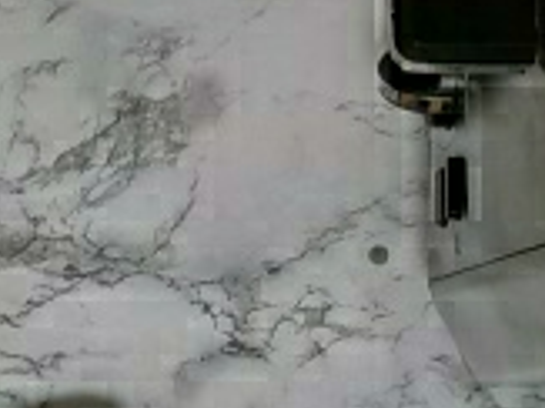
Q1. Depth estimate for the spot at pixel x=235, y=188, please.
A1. 0.318 m, roughly.

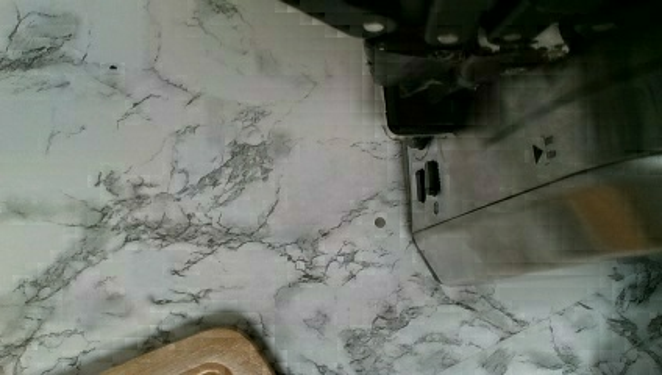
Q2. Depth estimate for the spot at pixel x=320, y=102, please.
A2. 0.284 m, roughly.

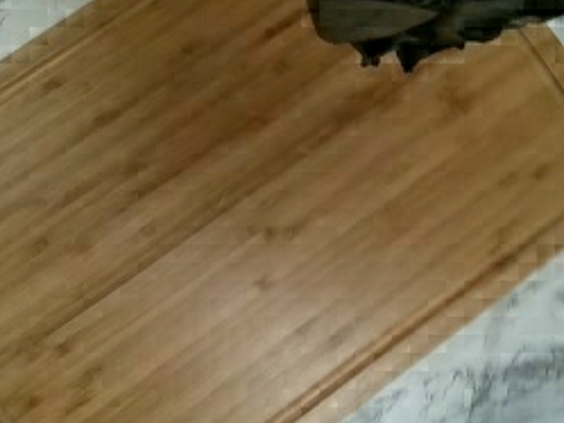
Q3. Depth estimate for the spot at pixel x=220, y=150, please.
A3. 0.426 m, roughly.

